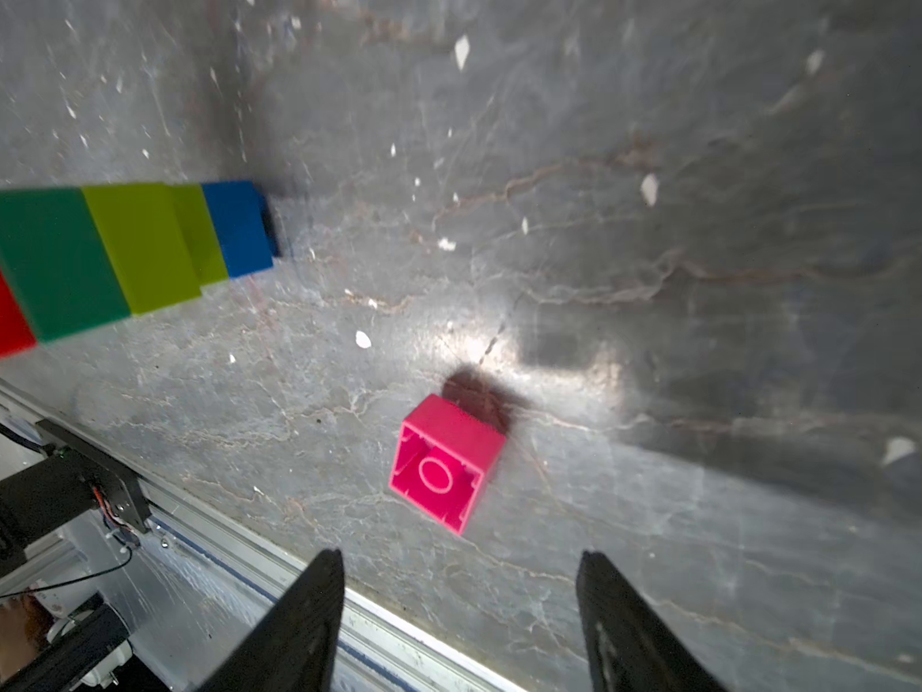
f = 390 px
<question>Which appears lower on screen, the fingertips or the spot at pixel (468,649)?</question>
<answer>The spot at pixel (468,649) is lower in the image.</answer>
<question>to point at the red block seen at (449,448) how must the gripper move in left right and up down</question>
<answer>Jog 0.7 cm to the left and 0.2 cm up.</answer>
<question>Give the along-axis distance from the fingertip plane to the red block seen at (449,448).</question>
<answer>That'd be 3.9 cm.</answer>
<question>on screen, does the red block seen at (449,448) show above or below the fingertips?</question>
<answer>In the image, the red block seen at (449,448) is above the fingertips.</answer>
